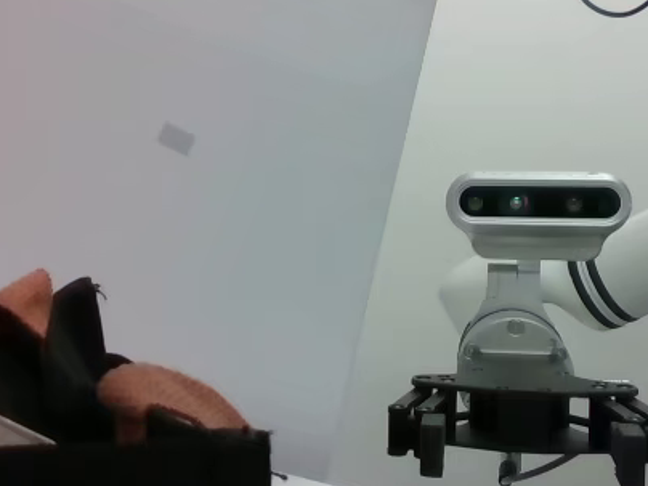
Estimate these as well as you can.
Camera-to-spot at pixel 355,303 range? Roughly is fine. 0.91 metres
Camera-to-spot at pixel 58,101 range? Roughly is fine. 0.90 metres
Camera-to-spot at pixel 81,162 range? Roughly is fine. 0.90 metres
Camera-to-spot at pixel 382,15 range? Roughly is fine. 0.89 metres
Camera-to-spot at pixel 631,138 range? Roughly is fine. 2.22 metres
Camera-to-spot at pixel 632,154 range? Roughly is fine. 2.23 metres
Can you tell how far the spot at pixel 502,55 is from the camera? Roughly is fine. 2.21 metres
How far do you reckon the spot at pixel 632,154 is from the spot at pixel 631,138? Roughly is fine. 0.04 metres
